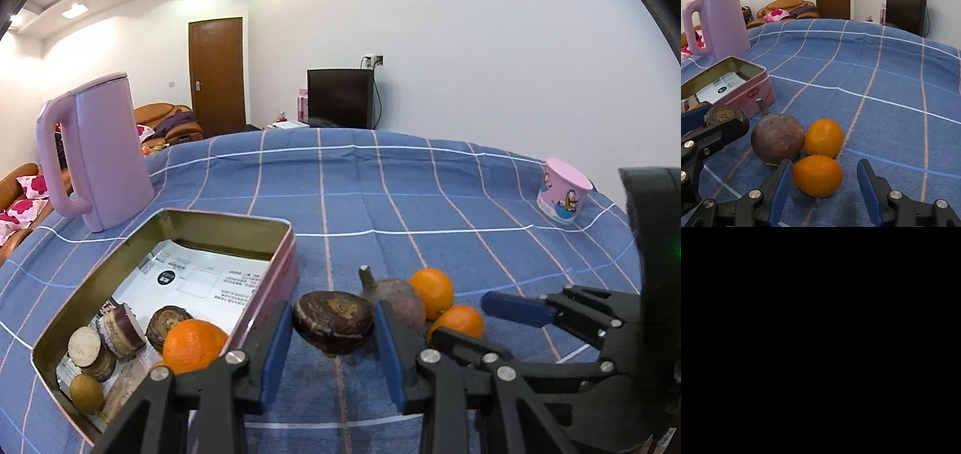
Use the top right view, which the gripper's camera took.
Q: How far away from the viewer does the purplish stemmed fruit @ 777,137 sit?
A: 126 mm, roughly.
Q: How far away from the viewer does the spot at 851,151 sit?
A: 158 mm, roughly.
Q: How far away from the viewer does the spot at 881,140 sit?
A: 165 mm, roughly.
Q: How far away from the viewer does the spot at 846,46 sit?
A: 324 mm, roughly.
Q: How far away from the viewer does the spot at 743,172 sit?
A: 143 mm, roughly.
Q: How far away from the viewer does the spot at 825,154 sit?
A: 135 mm, roughly.
